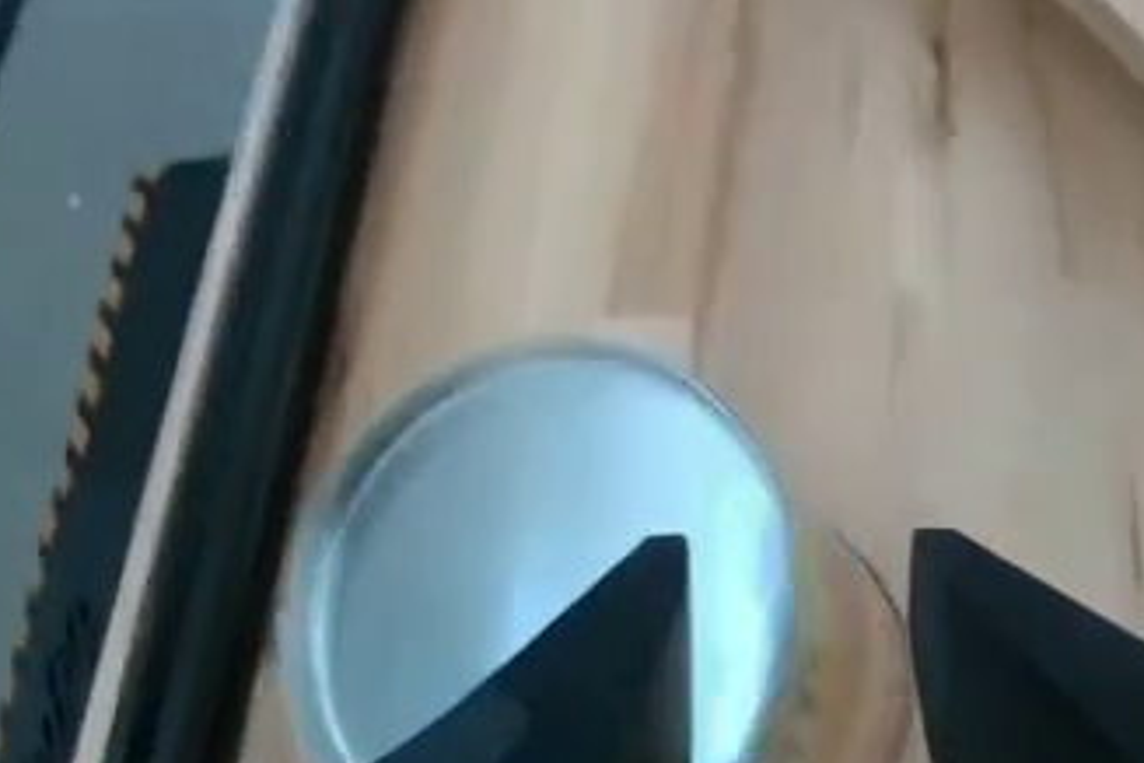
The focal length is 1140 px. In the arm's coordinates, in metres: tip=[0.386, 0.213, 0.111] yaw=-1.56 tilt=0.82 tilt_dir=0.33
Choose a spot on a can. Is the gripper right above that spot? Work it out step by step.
Can: pixel (561, 449)
Spot straight below the gripper: (949, 728)
Error right in the image ≈ -0.035 m
Error up in the image ≈ 0.024 m
Image right, in the arm's axes = (cos(yaw), sin(yaw)) = (cos(-1.56), sin(-1.56)) = (0.011, -1.000)
Image up, in the arm's axes = (-sin(yaw), cos(yaw)) = (1.000, 0.011)
Move = error right · image right + error up · image up = -0.035 · (0.011, -1.000) + 0.024 · (1.000, 0.011) = (0.024, 0.035) m
Goal = tip + move = (0.386, 0.213) + (0.024, 0.035) = (0.410, 0.248) m
Distance to move = √(0.024² + 0.035²) = 0.042 m
Lined up (within 0.02 m)? 0.042 ≥ 0.02, so no
